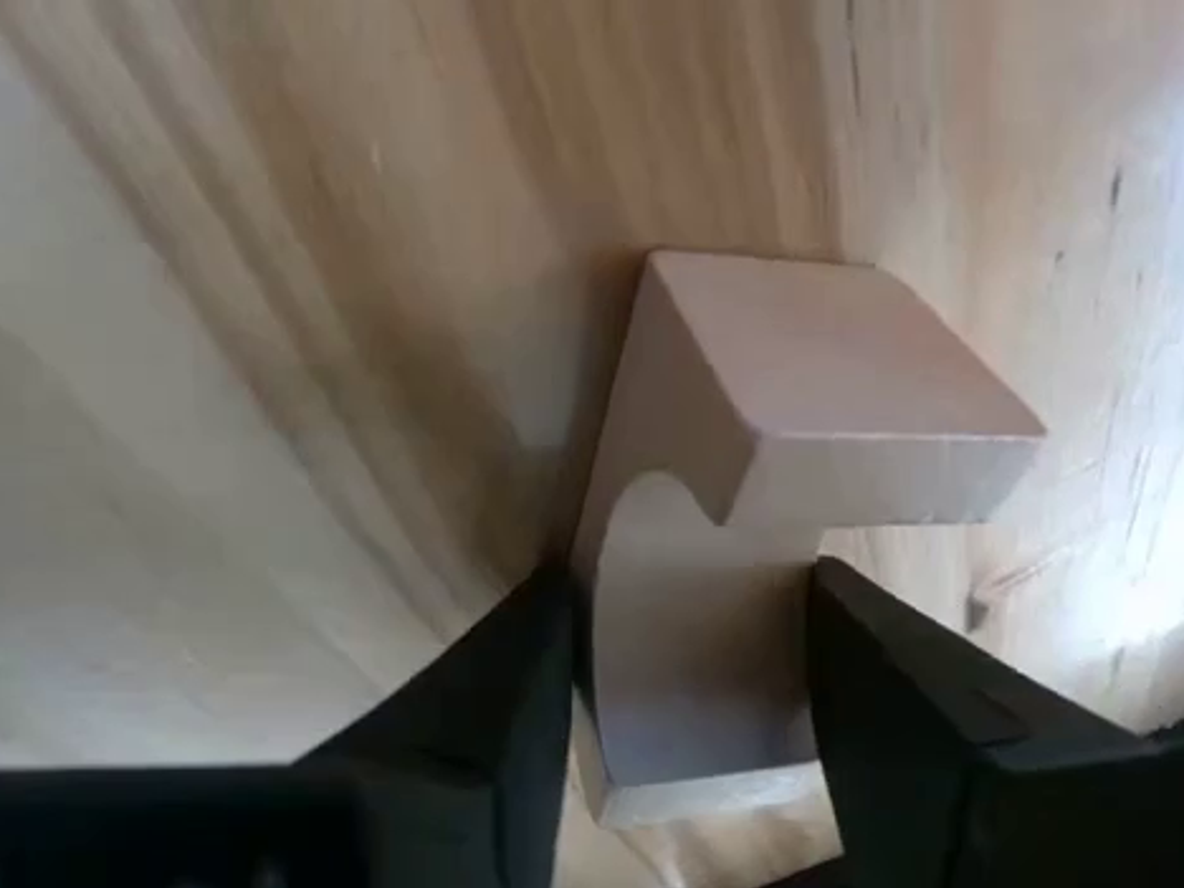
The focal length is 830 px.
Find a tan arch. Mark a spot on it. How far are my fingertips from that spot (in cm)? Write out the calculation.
Where the fingertips would meet: at (689, 600), depth ~ 10.9 cm
Tan arch: at (767, 507), depth ~ 6.8 cm
Ahead = object depth - fingertip depth = 6.8 - 10.9 = -4.1 cm
Right of the fingertips ~ 0.3 cm
Down from the fingertips ~ -1.5 cm
Straight-line distance = sqrt(ahead**2 + right**2 + down**2) = sqrt((-4.1)**2 + 0.3**2 + (-1.5)**2) = 4.4 cm
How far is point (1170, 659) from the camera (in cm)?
18.1
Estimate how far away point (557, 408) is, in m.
0.097
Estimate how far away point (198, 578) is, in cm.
10.0
